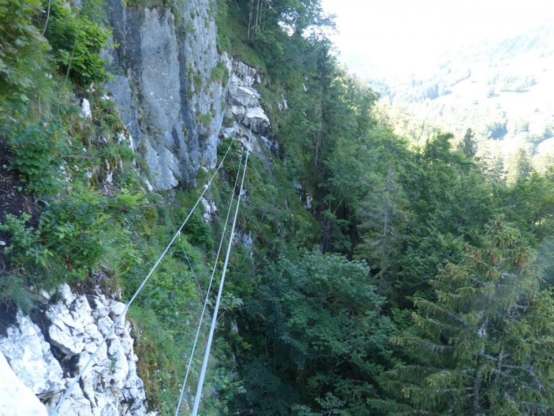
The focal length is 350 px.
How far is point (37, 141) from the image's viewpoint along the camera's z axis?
3717 mm

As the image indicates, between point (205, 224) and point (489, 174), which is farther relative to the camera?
point (489, 174)

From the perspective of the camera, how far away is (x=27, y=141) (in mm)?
3701

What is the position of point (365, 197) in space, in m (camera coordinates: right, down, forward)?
(5.08, -0.62, 20.34)

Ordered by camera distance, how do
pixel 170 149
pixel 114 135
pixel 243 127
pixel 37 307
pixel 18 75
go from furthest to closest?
1. pixel 243 127
2. pixel 170 149
3. pixel 114 135
4. pixel 18 75
5. pixel 37 307

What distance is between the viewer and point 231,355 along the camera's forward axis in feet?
37.6

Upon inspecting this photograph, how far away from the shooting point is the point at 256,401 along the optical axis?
11469 mm

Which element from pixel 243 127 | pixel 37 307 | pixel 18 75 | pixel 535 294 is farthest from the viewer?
pixel 243 127

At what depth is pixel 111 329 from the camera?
284 centimetres

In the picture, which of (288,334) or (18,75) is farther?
(288,334)

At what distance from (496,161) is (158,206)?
6675 centimetres

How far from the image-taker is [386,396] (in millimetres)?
11789

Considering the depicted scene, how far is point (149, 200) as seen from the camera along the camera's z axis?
888 cm

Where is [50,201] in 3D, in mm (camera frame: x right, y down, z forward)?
(-2454, -75, 3824)

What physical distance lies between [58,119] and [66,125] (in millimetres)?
623

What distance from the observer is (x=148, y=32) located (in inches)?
360

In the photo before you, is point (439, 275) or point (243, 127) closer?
point (439, 275)

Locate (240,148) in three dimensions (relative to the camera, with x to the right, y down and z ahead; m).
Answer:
(-1.75, -2.84, 17.05)

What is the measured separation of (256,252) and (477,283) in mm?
8701

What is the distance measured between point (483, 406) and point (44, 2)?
1218 cm

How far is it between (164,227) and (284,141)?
13.4 metres

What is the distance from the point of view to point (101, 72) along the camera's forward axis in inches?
245

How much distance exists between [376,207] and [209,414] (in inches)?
503
